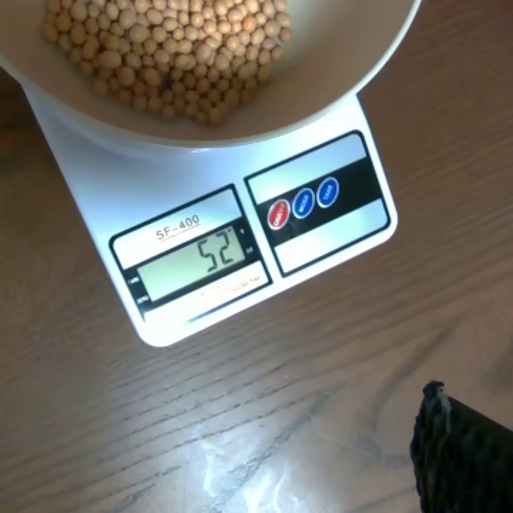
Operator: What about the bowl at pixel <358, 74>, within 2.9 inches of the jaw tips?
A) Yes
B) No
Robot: B
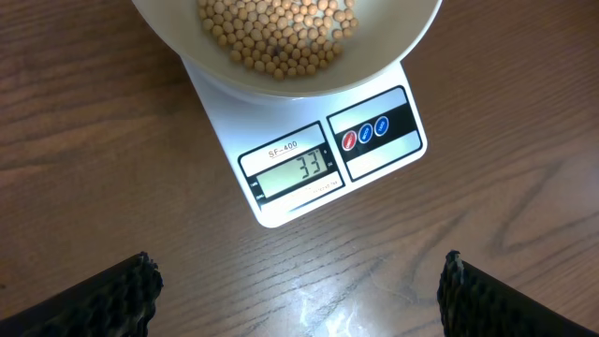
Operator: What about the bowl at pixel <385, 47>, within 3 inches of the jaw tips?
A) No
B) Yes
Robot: A
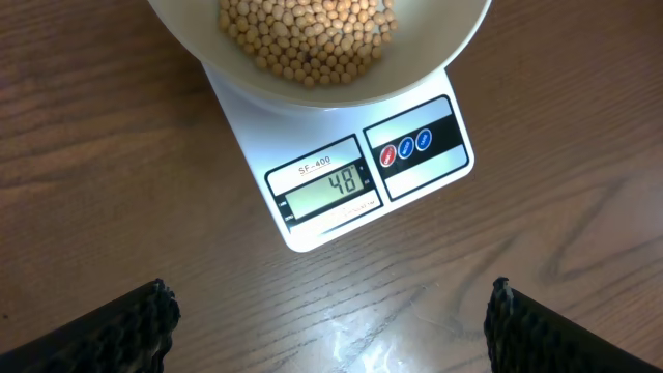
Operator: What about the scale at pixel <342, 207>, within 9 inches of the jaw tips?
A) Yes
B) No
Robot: A
